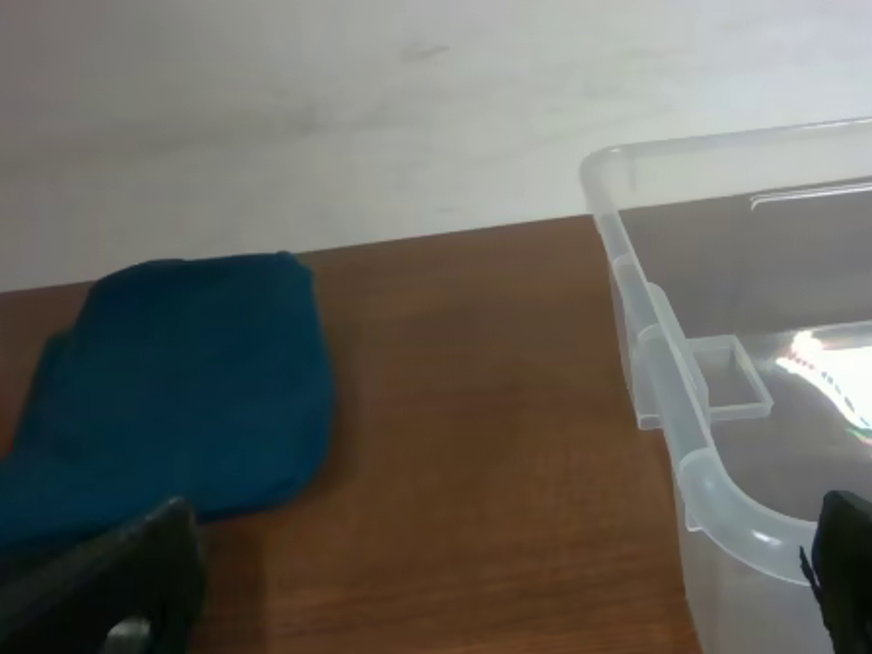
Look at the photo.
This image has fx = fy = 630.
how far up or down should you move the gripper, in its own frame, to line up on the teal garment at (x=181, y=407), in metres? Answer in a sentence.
The up/down move of the end effector in its own frame that lines it up with the teal garment at (x=181, y=407) is 0.14 m down.
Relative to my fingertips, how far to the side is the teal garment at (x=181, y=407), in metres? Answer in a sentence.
The TCP must translate sideways to align with the teal garment at (x=181, y=407), by 0.19 m to the left.
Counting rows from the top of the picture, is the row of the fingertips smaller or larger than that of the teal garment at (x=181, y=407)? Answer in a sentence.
The row number is larger for the fingertips.
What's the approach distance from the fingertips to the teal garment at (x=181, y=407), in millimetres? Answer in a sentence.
The teal garment at (x=181, y=407) lies ahead of the gripper tips, along the gripper axis, by 224 mm.
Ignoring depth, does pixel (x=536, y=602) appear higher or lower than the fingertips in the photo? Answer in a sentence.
In the photo, pixel (x=536, y=602) appears lower than the fingertips.
